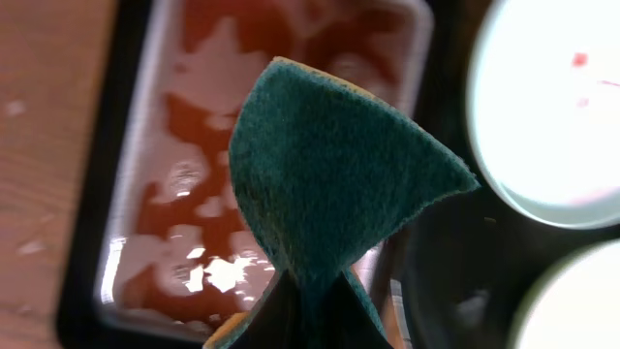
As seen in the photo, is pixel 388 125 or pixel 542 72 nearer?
pixel 388 125

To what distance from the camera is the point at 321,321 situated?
8.0 centimetres

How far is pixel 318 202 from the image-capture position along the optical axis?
8.4 cm

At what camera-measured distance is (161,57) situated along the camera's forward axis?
200 millimetres

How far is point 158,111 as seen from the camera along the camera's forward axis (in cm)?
20.3

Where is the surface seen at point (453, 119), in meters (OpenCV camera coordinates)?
(0.096, -0.038, 0.213)

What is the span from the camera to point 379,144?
0.280 ft

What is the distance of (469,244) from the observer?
0.741ft

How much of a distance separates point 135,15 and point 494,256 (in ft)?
0.962

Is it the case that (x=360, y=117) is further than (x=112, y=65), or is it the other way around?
(x=112, y=65)

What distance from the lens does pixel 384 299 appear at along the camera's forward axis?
0.217 m

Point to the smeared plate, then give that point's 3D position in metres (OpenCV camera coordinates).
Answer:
[552, 107], at (0.161, -0.046, 0.209)

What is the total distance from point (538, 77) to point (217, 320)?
0.268 m

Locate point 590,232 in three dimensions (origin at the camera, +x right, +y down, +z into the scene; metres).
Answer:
(0.206, 0.042, 0.231)

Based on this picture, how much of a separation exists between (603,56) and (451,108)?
0.102 metres

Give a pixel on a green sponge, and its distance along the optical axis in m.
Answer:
[329, 174], 0.084 m

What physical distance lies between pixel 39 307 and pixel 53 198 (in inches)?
3.00

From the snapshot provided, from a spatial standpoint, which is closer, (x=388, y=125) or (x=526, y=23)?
(x=388, y=125)

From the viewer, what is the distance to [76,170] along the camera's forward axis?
0.208 m
